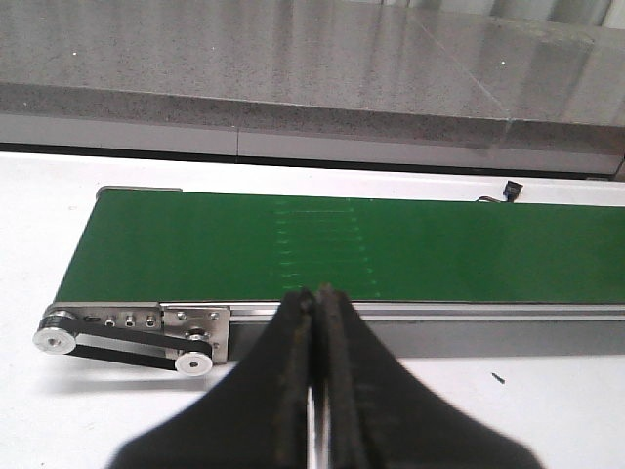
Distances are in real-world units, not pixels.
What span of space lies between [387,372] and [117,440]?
341 mm

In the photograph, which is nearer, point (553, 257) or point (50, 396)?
point (50, 396)

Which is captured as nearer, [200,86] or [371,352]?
[371,352]

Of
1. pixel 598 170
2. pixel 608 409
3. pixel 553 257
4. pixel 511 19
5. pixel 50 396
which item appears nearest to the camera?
pixel 50 396

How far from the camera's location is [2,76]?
1.906 ft

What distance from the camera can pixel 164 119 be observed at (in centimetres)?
62.2

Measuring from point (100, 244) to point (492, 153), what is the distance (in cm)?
54.7

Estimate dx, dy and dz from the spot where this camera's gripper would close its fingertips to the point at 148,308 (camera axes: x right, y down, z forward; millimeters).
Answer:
(-122, 37, 244)

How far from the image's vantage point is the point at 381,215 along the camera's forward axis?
49.4 cm

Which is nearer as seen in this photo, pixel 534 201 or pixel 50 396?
pixel 50 396

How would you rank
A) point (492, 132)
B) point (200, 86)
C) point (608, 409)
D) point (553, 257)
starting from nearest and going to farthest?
1. point (608, 409)
2. point (553, 257)
3. point (200, 86)
4. point (492, 132)

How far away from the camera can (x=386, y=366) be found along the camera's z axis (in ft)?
0.256

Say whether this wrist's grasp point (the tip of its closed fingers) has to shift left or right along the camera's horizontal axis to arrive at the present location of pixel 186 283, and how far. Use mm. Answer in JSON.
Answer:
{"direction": "left", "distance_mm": 101}

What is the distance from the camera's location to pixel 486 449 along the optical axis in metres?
0.054

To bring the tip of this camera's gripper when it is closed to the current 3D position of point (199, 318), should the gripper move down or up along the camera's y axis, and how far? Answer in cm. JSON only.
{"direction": "down", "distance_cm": 4.7}

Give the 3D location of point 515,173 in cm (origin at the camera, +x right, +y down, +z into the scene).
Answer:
(30.7, -6.3, 73.8)

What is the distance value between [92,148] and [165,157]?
0.305ft

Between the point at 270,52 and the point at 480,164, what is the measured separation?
1.229ft

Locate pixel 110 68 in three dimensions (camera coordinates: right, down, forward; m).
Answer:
(-0.267, -0.192, 0.640)

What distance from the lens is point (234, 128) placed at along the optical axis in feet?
2.107

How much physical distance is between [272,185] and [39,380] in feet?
1.151

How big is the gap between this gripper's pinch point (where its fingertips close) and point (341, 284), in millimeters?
291

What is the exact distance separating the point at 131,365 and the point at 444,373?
0.883ft

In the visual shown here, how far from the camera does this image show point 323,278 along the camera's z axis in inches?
16.07

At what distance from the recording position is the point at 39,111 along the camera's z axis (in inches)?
23.61

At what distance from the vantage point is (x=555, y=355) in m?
0.466

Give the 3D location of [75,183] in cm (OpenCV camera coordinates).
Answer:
(-28.9, -3.8, 59.0)
